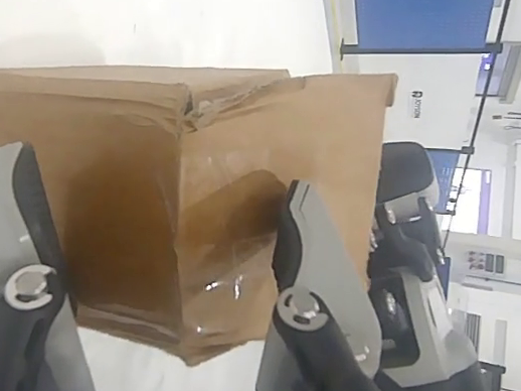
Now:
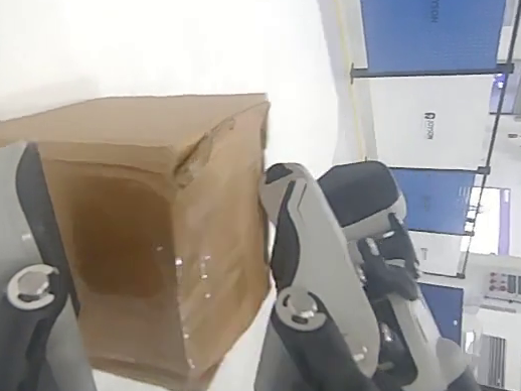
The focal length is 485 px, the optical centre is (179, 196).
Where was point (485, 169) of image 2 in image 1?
[469, 150]
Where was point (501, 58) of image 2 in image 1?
[490, 39]
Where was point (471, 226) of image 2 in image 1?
[452, 205]
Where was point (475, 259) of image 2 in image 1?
[455, 238]
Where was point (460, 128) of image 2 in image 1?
[446, 108]
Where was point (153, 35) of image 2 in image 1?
out of view
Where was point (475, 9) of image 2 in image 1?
out of view
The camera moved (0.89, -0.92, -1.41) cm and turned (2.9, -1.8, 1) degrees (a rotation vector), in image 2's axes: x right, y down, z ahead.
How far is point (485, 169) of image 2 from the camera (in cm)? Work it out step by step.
Same point in image 1: (469, 150)
Lens distortion: too large to triangulate
Estimated depth ≈ 479.0 cm
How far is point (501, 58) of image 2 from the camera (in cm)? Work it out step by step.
Same point in image 1: (490, 39)
Lens distortion: too large to triangulate
Estimated depth ≈ 361.6 cm
